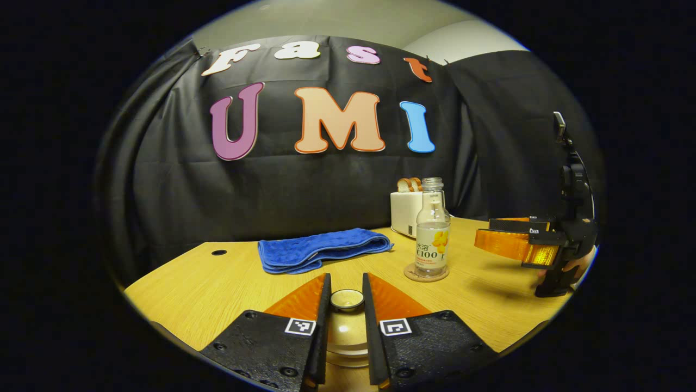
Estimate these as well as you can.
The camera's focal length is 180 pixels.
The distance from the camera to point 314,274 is 32.8 cm.
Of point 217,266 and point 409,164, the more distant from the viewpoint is point 409,164.
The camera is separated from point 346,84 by 59.9 cm.
